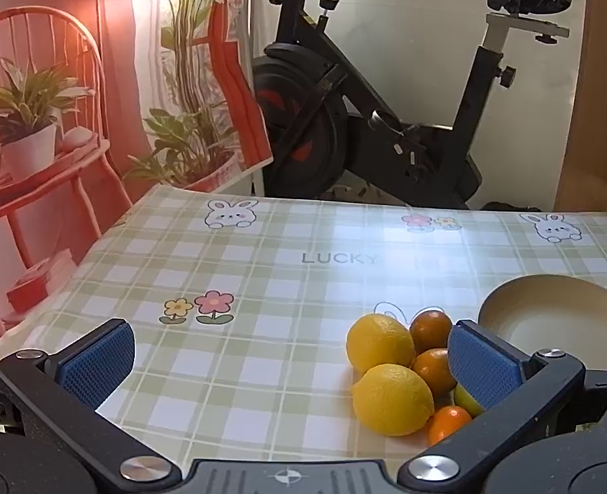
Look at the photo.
Question: How far into the scene is the spot at (x=367, y=90), counting from the camera?
[A] 125.1 centimeters [B] 248.9 centimeters [C] 495.0 centimeters
Answer: A

Question: I'd like the distance from the camera to the spot at (x=67, y=203).
[A] 96.0 centimeters [B] 175.3 centimeters
Answer: A

Question: camera to the spot at (x=441, y=390) longer than camera to the spot at (x=502, y=317)?
[A] Yes [B] No
Answer: B

Question: The spot at (x=439, y=200) or the spot at (x=334, y=443): which one is farther away from the camera?
[A] the spot at (x=334, y=443) [B] the spot at (x=439, y=200)
Answer: B

Question: What's the distance to the spot at (x=11, y=92) from the camera position?
[A] 107.3 centimeters [B] 153.4 centimeters [C] 219.1 centimeters [D] 75.1 centimeters
Answer: D

